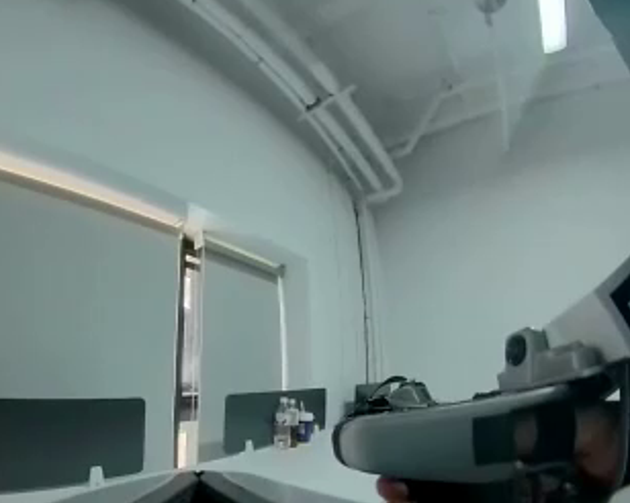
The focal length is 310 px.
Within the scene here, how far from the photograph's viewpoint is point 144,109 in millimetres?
1159

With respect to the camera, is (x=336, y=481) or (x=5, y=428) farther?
(x=336, y=481)

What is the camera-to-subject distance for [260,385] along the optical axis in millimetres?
1626

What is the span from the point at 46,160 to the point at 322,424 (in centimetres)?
178.4

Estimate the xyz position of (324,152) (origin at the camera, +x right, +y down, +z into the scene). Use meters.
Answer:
(0.103, -0.886, 2.900)

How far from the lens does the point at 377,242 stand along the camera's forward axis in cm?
341.9

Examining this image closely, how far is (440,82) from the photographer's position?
320.3cm

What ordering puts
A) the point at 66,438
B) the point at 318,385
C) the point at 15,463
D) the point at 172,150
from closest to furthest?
the point at 15,463 → the point at 66,438 → the point at 172,150 → the point at 318,385

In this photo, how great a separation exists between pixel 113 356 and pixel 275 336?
1.104 metres

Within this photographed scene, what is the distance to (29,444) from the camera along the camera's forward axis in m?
0.418

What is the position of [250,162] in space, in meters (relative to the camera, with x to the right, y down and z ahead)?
(-0.346, -0.518, 1.782)

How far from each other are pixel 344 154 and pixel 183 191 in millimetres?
1916

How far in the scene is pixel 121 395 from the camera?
85.4 centimetres

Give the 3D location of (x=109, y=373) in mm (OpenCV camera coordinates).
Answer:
(-691, 406, 837)

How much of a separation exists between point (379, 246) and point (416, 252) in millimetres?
379

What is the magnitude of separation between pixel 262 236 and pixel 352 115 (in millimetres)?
1313

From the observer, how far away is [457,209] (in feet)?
10.443

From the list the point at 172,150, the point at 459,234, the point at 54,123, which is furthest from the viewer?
the point at 459,234

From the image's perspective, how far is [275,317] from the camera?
6.259 feet

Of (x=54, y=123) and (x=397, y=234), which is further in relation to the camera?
(x=397, y=234)

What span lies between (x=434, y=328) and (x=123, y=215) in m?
2.739

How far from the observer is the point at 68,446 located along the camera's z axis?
0.500 meters

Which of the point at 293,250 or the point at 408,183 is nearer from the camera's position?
the point at 293,250
